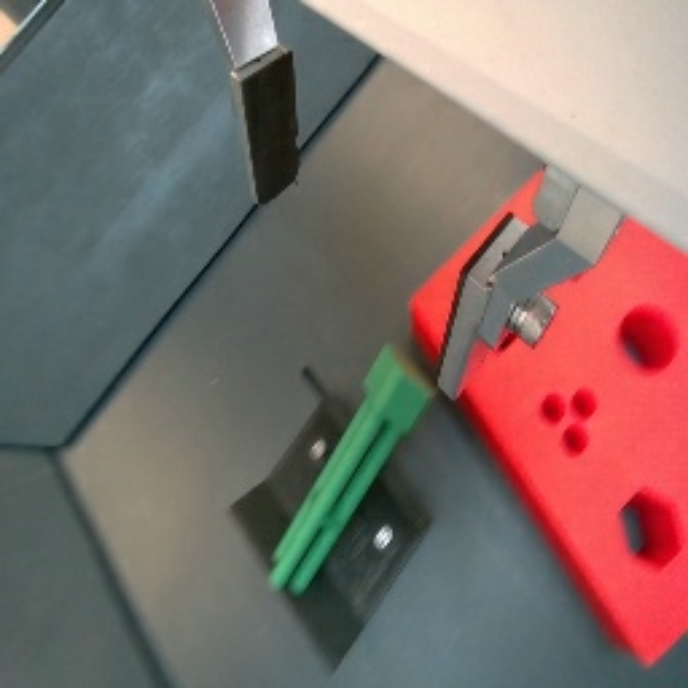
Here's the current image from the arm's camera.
(1) Which one is deeper in the image, the spot at pixel <36, 28> or the spot at pixel <576, 630>?
Solution: The spot at pixel <36, 28>
(2) Determine whether the spot at pixel <87, 229> or the spot at pixel <538, 614> is closer to the camera.
Solution: The spot at pixel <538, 614>
(3) What's the spatial distance between the spot at pixel <468, 227> and the spot at pixel <138, 159> (cm)? A rough figure will do.
Solution: Approximately 31 cm
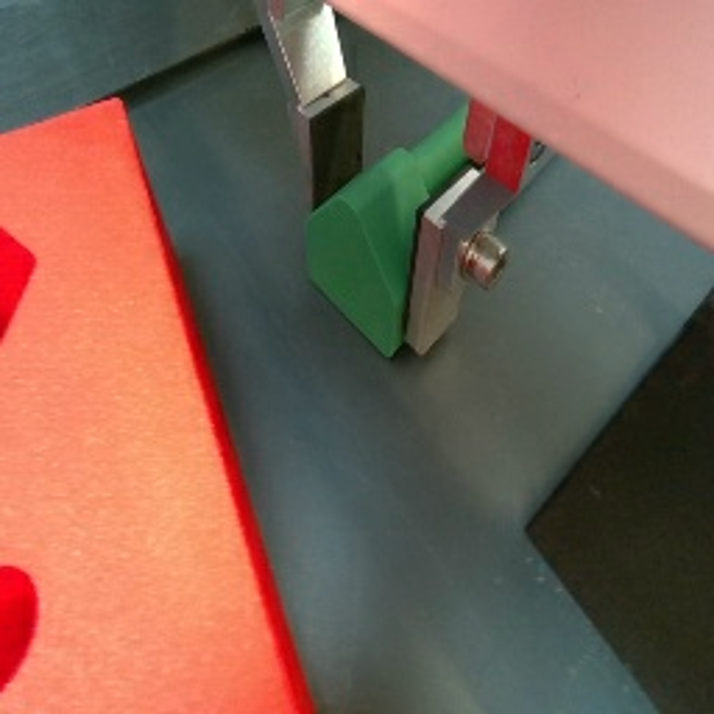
(4) Determine whether the spot at pixel <667, 143> or the spot at pixel <478, 509> is closer to the camera.
Solution: The spot at pixel <667, 143>
(5) What's the spatial distance between the spot at pixel <327, 43> and the spot at pixel <667, 143> (cm)? A rough figure will do.
Solution: Approximately 10 cm
